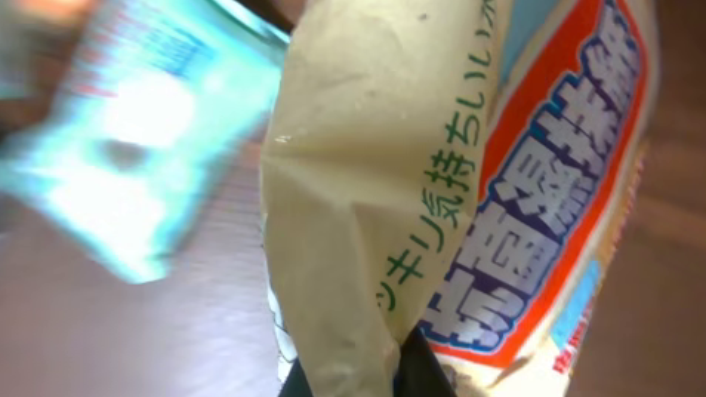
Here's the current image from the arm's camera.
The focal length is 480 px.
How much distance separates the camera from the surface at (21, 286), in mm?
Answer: 239
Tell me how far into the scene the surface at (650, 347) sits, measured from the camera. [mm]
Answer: 230
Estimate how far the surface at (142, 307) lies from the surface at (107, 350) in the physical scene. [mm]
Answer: 31
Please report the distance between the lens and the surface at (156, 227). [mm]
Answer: 198
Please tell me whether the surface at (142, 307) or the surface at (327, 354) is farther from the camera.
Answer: surface at (142, 307)
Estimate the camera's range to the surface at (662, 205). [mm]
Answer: 219
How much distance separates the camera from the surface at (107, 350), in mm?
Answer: 243
